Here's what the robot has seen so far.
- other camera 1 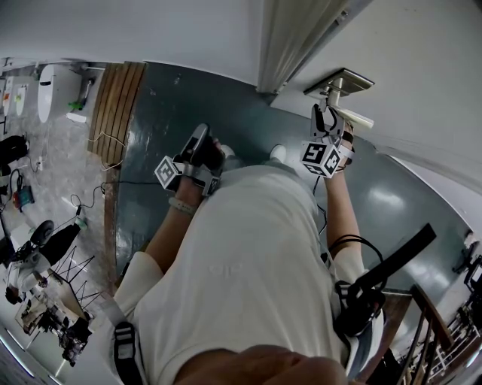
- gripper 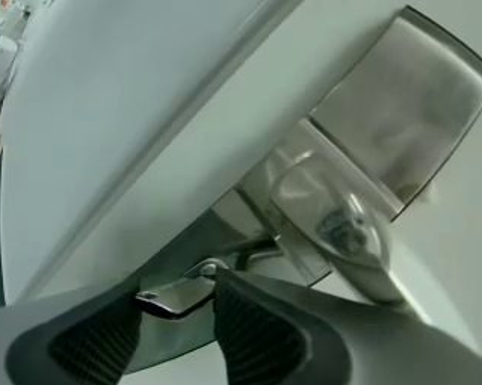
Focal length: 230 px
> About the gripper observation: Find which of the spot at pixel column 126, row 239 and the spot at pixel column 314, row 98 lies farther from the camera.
the spot at pixel column 126, row 239
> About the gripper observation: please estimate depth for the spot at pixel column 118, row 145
16.6 in
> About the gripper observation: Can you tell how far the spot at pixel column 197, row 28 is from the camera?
15.1 in
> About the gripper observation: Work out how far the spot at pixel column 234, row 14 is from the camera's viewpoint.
13.8 in
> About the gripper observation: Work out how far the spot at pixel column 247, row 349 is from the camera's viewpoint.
3.5 in
